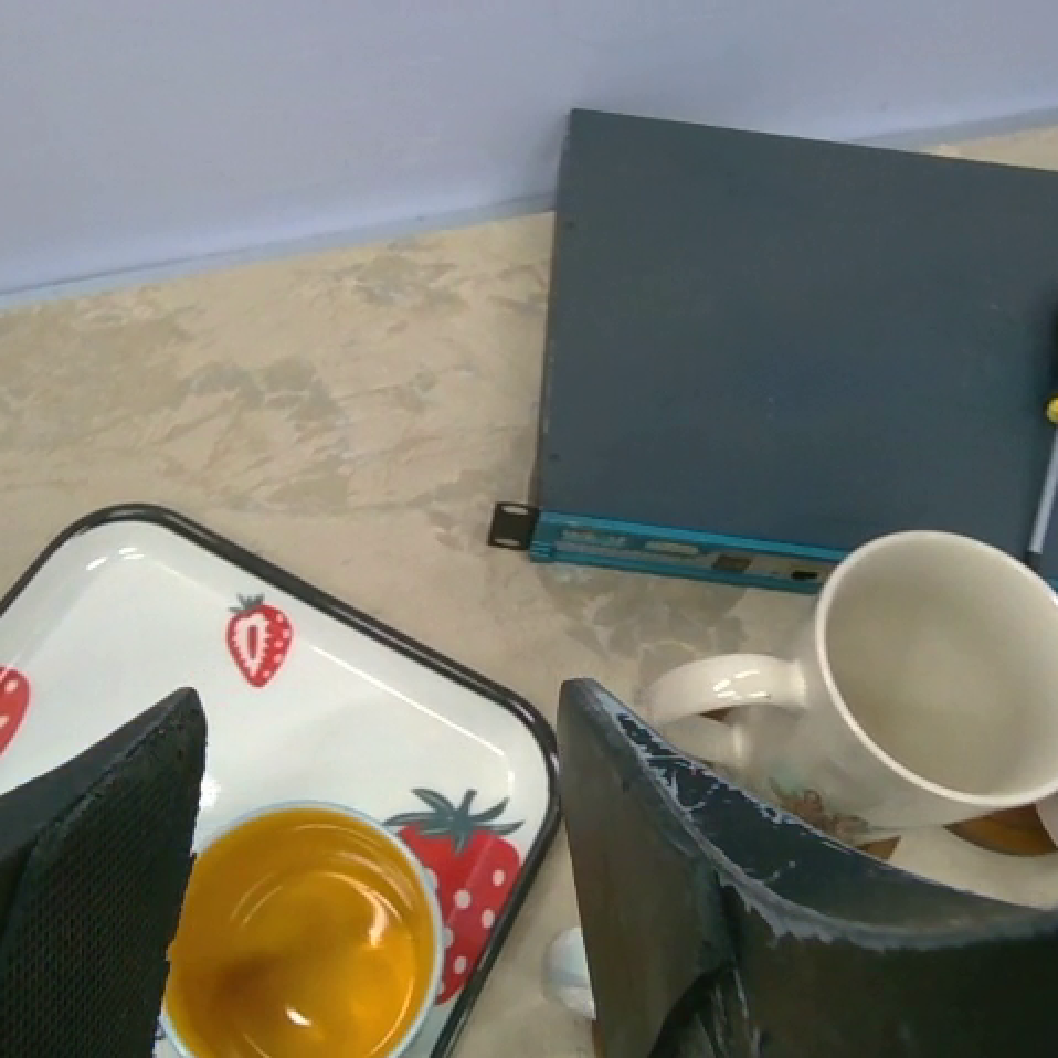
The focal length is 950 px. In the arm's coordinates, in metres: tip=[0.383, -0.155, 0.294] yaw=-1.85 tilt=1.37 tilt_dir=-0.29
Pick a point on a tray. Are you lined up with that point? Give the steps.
Tray: at (356, 723)
Where the gripper would land if lowered straight down: (382, 901)
Error right in the image ~ -0.013 m
Error up in the image ~ 0.093 m
Image right, in the arm's axes = (cos(yaw), sin(yaw)) = (cos(-1.85), sin(-1.85)) = (-0.276, -0.961)
Image up, in the arm's axes = (-sin(yaw), cos(yaw)) = (0.961, -0.276)
Move = error right * image right + error up * image up = -0.013 * (-0.276, -0.961) + 0.093 * (0.961, -0.276) = (0.093, -0.013) m
Target = tip + move = (0.383, -0.155) + (0.093, -0.013) = (0.476, -0.168) m
Distance to move = sqrt(0.093**2 + (-0.013)**2) = 0.094 m
Lined up (within 0.02 m)? 0.094 >= 0.02, so no
